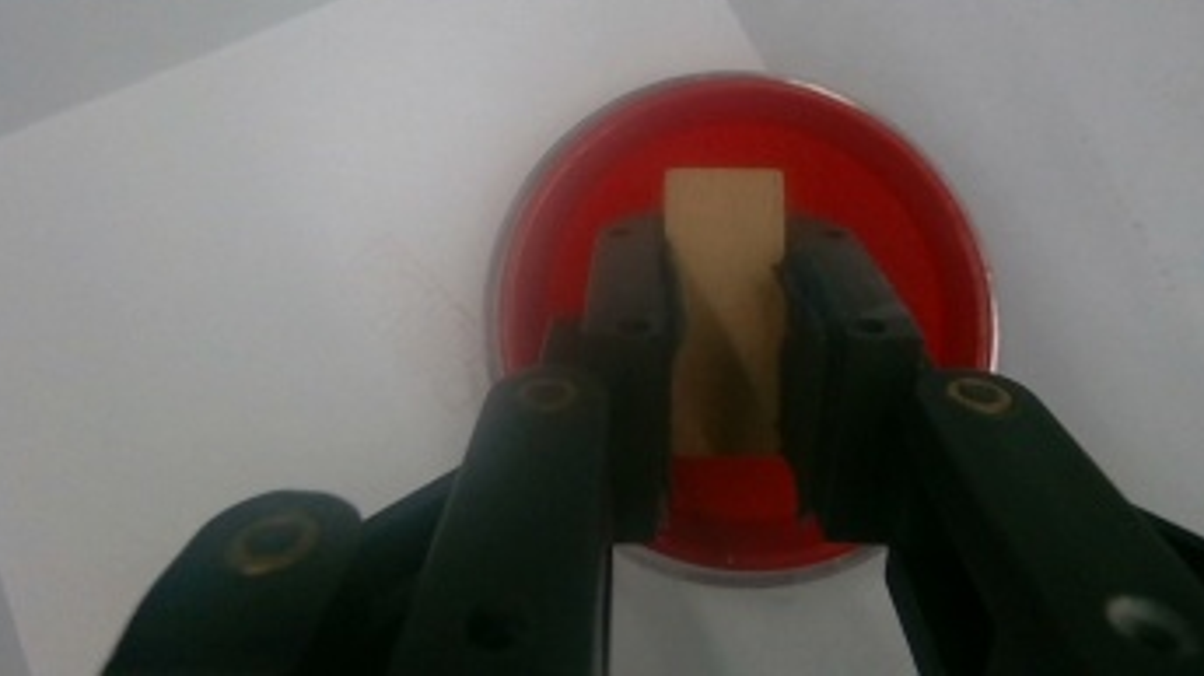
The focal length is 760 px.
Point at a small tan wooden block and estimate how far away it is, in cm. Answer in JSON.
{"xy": [722, 201], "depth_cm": 9.4}
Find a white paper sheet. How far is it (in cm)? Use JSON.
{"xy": [201, 253], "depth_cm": 12.7}
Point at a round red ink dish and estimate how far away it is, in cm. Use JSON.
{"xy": [705, 120], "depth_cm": 12.4}
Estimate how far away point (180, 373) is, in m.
0.12
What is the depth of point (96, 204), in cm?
12.9
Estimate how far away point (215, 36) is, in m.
0.14
